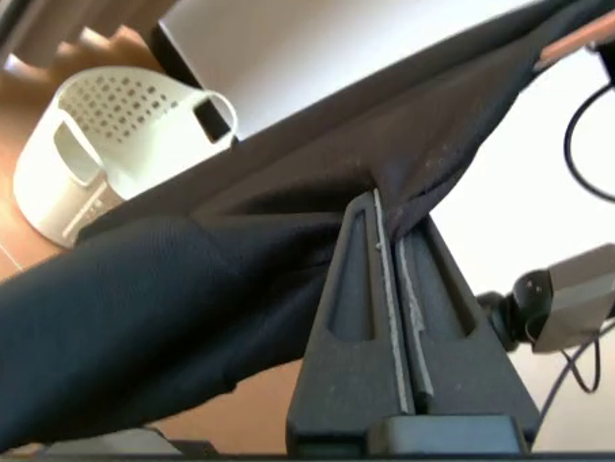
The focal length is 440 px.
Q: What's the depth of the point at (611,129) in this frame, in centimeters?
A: 110.0
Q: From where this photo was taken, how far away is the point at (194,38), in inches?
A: 62.4
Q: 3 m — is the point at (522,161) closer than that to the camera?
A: yes
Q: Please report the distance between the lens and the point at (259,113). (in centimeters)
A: 160.6
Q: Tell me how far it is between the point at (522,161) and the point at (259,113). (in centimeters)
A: 91.0
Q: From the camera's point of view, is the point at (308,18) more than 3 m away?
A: no
